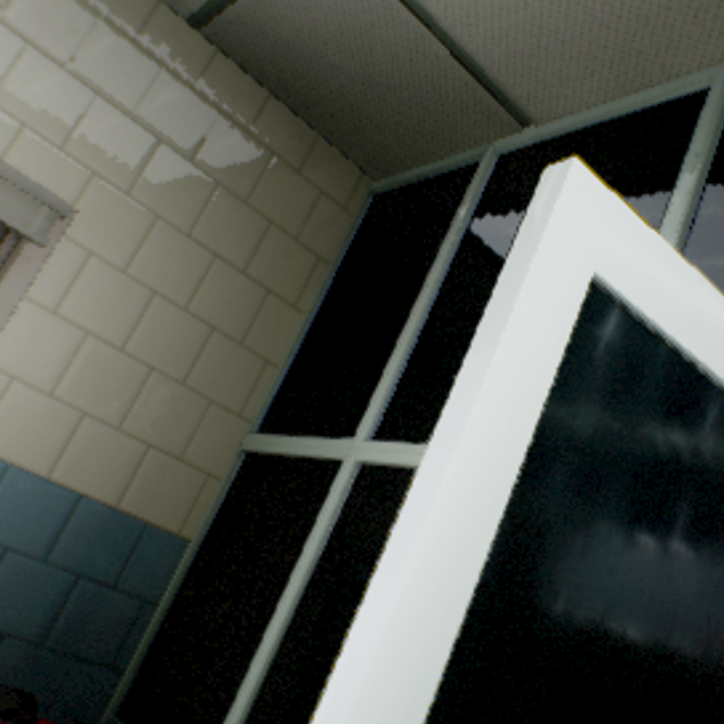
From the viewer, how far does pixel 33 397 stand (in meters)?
3.06

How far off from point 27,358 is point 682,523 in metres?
2.58

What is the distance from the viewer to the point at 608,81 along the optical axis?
259cm

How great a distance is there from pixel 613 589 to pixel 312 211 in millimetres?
2949

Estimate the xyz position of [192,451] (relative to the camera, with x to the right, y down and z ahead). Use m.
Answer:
(-0.60, 0.34, 3.34)

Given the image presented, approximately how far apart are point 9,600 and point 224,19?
2135 mm

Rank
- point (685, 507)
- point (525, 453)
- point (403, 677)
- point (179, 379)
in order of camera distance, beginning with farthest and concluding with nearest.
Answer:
point (179, 379) → point (685, 507) → point (525, 453) → point (403, 677)

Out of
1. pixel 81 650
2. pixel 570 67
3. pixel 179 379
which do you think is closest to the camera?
pixel 570 67

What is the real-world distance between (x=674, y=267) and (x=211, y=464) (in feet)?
8.71

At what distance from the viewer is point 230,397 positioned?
3424 millimetres

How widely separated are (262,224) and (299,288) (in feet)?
0.96

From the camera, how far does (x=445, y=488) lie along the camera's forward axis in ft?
2.48

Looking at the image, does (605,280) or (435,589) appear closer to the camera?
(435,589)

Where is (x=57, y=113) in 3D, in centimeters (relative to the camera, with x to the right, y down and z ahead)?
(-100, -84, 314)

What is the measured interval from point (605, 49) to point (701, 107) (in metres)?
0.35

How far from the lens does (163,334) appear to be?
3.30m

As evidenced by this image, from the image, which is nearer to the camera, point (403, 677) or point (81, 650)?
point (403, 677)

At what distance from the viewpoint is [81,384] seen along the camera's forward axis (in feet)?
10.3

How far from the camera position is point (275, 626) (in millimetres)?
2585

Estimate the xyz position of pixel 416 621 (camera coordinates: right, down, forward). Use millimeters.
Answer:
(51, 225, 732)

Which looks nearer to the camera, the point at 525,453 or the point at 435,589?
the point at 435,589

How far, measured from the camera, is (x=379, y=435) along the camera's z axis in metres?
2.75

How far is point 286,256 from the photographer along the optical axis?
3.58 metres
